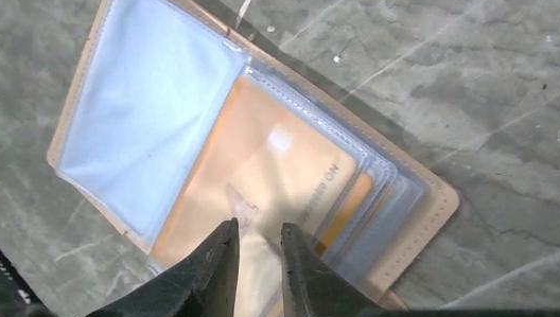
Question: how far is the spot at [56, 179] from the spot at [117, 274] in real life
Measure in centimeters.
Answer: 6.2 cm

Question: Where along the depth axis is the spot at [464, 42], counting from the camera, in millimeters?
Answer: 141 mm

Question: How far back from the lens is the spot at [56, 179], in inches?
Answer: 9.5 in

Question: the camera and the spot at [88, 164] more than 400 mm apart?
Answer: nope

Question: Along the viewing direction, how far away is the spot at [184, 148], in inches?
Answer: 7.0 in

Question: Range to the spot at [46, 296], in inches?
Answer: 10.1 in

